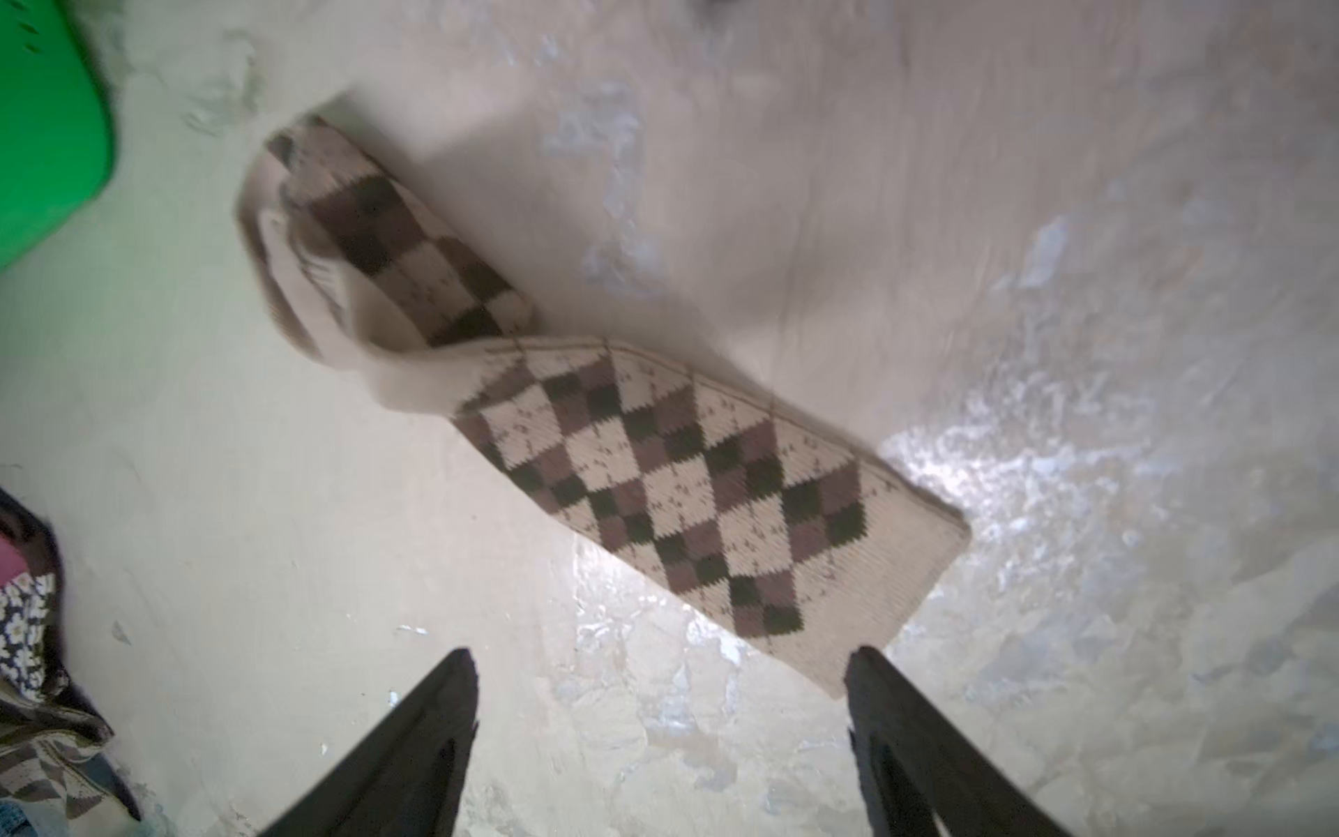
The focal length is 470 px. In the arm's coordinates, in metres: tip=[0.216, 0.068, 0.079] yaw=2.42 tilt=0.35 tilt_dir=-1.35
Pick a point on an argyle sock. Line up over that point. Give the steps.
Argyle sock: pixel (665, 478)
Going straight down, the gripper lands at: (724, 518)
Offset right in the picture ≈ -0.020 m
Offset up in the picture ≈ 0.013 m
Picture right, in the arm's axes = (cos(yaw), sin(yaw)) = (cos(2.42), sin(2.42)) = (-0.751, 0.661)
Picture up, in the arm's axes = (-sin(yaw), cos(yaw)) = (-0.661, -0.751)
Move = offset right · picture right + offset up · picture up = -0.020 · (-0.751, 0.661) + 0.013 · (-0.661, -0.751) = (0.006, -0.023) m
Target = tip + move = (0.216, 0.068) + (0.006, -0.023) = (0.222, 0.045) m
Length of the move = √(0.006² + (-0.023)²) = 0.024 m
Lined up before the move (within 0.02 m)? 0.024 ≥ 0.02, so no
